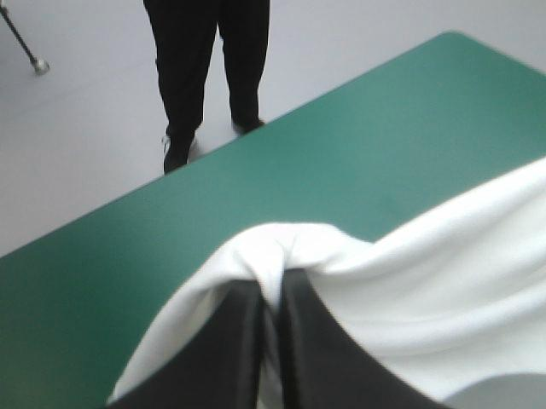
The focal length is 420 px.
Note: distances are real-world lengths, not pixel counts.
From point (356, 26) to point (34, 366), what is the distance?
6.983 feet

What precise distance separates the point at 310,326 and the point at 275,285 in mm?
21

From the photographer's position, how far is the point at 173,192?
701mm

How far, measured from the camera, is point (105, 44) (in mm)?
2439

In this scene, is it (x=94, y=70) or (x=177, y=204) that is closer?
(x=177, y=204)

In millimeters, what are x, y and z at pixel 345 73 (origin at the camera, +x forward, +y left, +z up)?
(1984, -354, 517)

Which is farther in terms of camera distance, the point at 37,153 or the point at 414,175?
the point at 37,153

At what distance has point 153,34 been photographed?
117.7 centimetres

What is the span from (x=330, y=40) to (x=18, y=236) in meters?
1.668

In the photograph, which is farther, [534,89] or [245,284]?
[534,89]

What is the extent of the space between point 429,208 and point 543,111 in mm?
296

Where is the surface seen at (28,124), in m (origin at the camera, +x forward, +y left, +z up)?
(2.033, 1.149, 0.281)

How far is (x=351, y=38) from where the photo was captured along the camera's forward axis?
2.163 meters

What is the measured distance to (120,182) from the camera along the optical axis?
1.728 meters

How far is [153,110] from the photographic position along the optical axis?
6.603 feet

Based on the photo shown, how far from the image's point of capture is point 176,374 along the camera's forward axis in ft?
0.220

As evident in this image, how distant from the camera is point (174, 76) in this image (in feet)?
4.140
